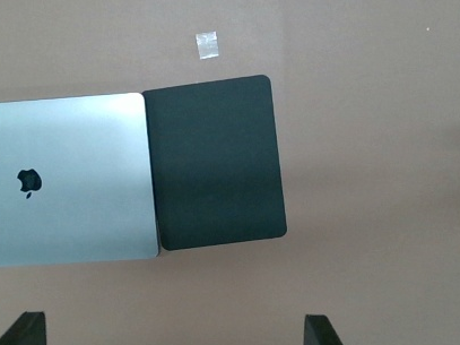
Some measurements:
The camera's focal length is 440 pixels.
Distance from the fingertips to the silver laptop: forty-three centimetres.
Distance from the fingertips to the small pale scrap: forty-two centimetres.
